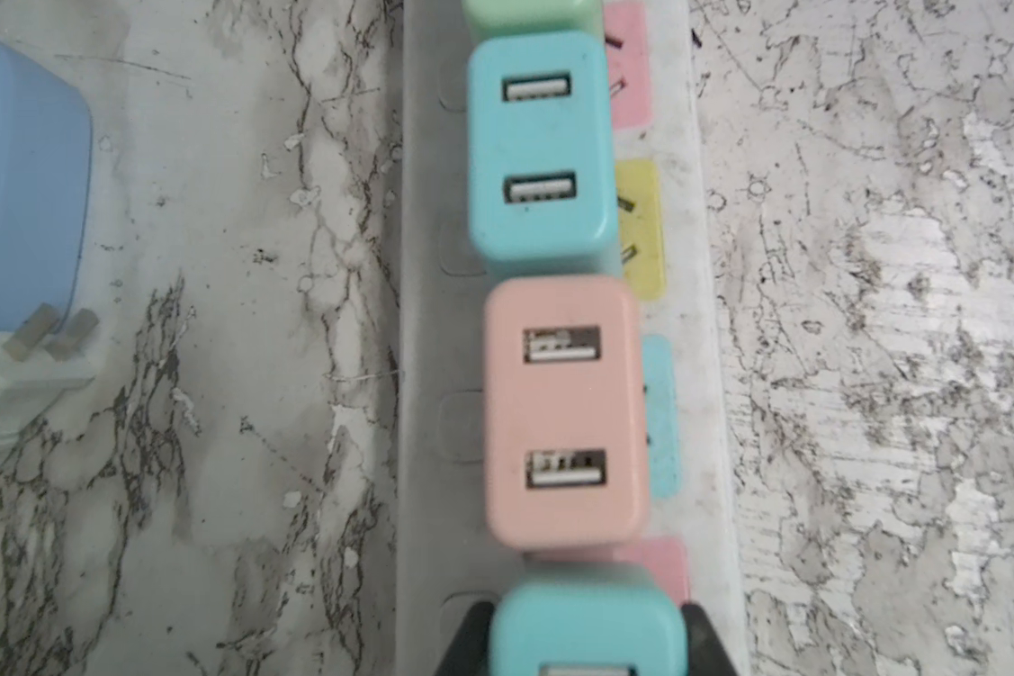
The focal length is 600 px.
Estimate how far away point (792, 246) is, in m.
0.169
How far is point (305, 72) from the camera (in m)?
0.192
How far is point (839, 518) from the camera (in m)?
0.154
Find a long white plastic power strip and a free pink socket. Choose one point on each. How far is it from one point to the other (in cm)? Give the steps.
Long white plastic power strip: at (456, 567), depth: about 13.1 cm
Free pink socket: at (564, 376), depth: about 9.3 cm
Gap across the image: about 5.0 cm
Depth gap = 13.1 - 9.3 = 3.8 cm
Straight-line distance = sqrt(gap across the image^2 + depth gap^2) = sqrt(5.0^2 + 3.8^2) = 6.3 cm
